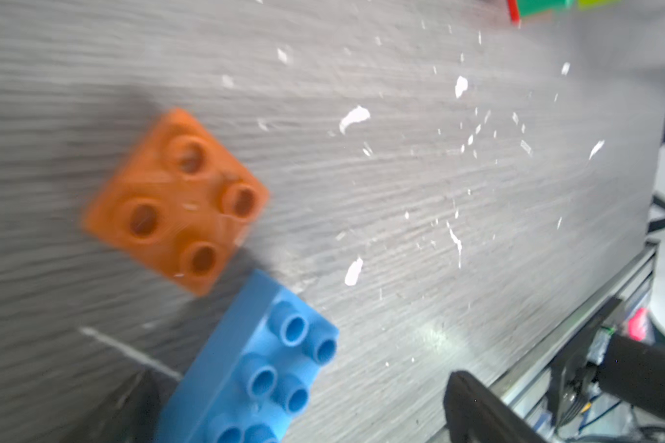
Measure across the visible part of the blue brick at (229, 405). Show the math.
Actual size ~ 3.4 cm
Edge pixels: (183, 378), (282, 437)
Size in pixels = sqrt((282 - 183)**2 + (437 - 378)**2) = 115 px
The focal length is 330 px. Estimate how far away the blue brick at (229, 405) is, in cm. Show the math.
Depth = focal length * actual size / size in pixels = 330 * 3.4 / 115 = 9.8 cm
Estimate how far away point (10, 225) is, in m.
0.073
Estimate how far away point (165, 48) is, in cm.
8.6
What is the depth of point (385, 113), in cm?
13.7
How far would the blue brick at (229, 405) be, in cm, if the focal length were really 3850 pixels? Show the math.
Depth = focal length * actual size / size in pixels = 3850 * 3.4 / 115 = 113.8 cm
